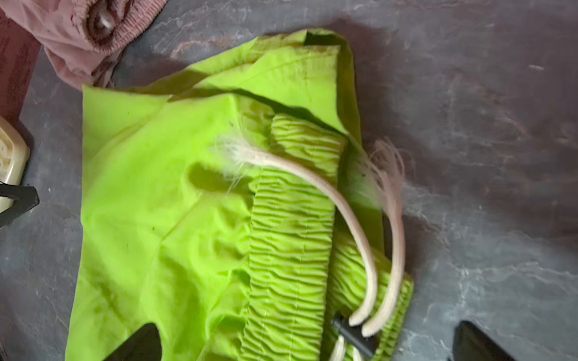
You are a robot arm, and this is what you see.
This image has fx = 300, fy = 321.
The spot at pixel (447, 275) vs the spot at pixel (213, 182): is the first one farther from the camera?
Options: No | Yes

No

distance from camera to the spot at pixel (267, 249)?
Options: 162mm | 286mm

162mm

Camera-wise, the spot at pixel (429, 298) or the spot at pixel (45, 228), which is closer?
Options: the spot at pixel (429, 298) | the spot at pixel (45, 228)

the spot at pixel (429, 298)

what is distance of the spot at pixel (298, 120) to the camera
Options: 43mm | 87mm | 174mm

174mm

From this vantage point, how far off is the spot at pixel (240, 247)?
Options: 317mm | 97mm | 176mm

176mm

Judging from the image, how far is the spot at pixel (429, 298) from the spot at pixel (298, 120)?
Options: 64mm | 119mm | 222mm

119mm

Determine the distance from the spot at pixel (213, 182) to the spot at pixel (45, 228).
Options: 337mm | 187mm | 104mm

337mm

